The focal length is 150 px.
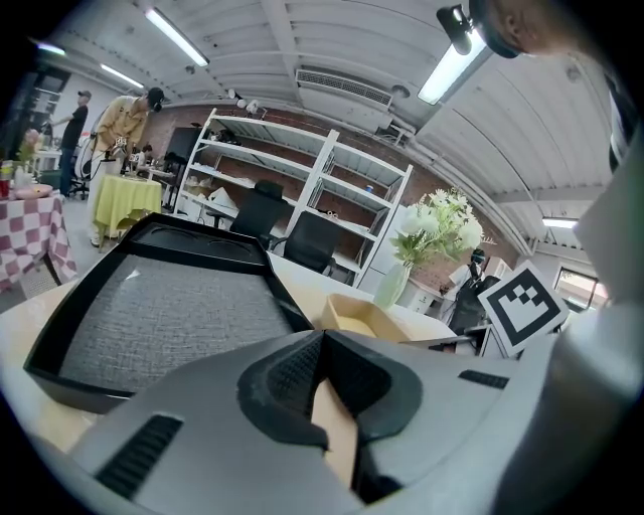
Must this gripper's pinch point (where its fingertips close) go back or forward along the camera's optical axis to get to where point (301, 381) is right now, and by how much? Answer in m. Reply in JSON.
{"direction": "back", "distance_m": 0.030}

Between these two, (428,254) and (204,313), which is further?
(428,254)

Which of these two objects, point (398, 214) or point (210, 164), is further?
point (210, 164)

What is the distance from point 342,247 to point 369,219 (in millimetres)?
612

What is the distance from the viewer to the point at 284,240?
4.668ft

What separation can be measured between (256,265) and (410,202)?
2620 millimetres

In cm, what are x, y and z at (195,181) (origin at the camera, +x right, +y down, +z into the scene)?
(-189.8, -114.3, 175.3)

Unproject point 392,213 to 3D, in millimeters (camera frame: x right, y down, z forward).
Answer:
(806, -498, 1604)

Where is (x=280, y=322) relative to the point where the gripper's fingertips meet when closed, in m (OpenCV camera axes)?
(-0.060, 0.027, 0.067)

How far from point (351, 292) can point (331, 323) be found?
0.751 ft

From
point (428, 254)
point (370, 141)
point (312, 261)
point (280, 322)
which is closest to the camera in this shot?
point (280, 322)

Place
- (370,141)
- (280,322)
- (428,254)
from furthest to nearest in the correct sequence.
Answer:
1. (370,141)
2. (428,254)
3. (280,322)

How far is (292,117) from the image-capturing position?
2.02m

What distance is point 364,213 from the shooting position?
224.6 centimetres

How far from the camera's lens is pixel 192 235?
0.23 meters

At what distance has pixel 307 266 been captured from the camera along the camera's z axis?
151.7cm

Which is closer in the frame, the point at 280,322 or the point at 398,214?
the point at 280,322

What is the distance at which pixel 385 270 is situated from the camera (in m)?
1.79

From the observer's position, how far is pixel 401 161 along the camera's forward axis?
6.738 feet

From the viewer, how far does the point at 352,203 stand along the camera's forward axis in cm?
223.1

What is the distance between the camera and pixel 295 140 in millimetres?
1778

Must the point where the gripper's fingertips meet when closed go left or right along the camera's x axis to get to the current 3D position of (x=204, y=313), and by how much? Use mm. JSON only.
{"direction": "left", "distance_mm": 134}

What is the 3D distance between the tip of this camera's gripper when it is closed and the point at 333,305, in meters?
0.13

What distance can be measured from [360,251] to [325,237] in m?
0.95

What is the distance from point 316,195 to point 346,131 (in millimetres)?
1222

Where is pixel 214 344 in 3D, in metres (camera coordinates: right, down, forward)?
(-0.099, 0.080, 0.112)

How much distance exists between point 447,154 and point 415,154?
710 millimetres
